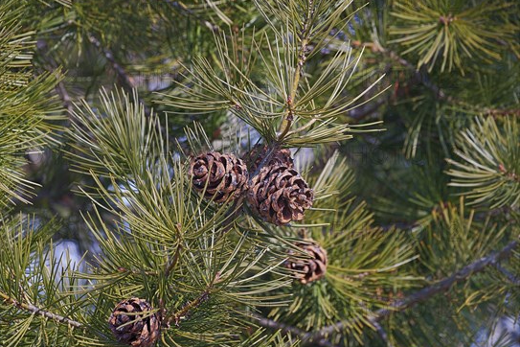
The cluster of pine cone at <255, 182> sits 87.2 cm from the camera.
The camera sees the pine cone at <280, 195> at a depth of 85.3 cm.
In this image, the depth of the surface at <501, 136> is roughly 122.7 cm.
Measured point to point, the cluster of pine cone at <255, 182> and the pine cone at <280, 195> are 2.8 cm apart.
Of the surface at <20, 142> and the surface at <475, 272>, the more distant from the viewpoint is the surface at <475, 272>.
